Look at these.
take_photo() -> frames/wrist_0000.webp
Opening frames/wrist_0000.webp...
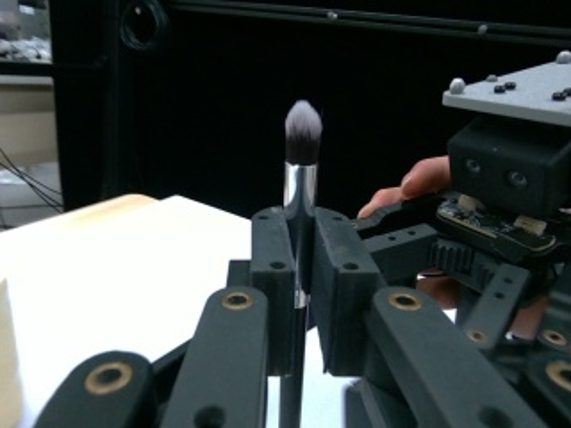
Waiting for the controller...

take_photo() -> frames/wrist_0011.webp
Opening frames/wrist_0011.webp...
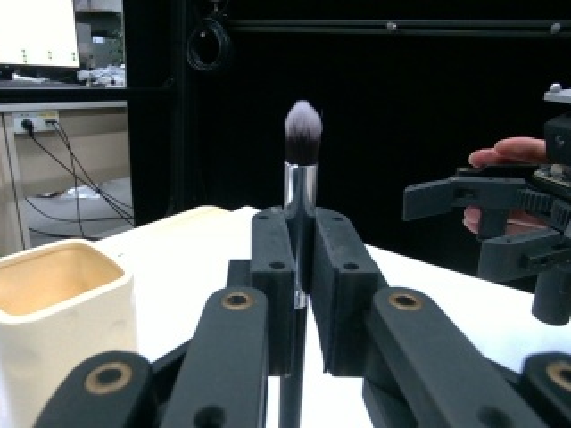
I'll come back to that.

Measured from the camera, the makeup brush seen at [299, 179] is 0.096 m away.
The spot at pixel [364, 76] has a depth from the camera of 1.122 m.
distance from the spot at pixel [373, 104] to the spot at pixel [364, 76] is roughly 0.085 m
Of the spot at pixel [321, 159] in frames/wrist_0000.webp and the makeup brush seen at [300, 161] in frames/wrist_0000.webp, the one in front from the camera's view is the makeup brush seen at [300, 161] in frames/wrist_0000.webp.
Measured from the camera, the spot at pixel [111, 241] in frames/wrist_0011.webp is 0.568 m away.
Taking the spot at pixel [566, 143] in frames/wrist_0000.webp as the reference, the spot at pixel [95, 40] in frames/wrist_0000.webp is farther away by 1.075 m.
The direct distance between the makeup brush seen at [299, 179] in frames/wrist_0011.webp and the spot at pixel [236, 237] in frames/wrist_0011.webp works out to 0.490 m.
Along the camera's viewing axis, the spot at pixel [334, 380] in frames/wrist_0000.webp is 0.324 m out.
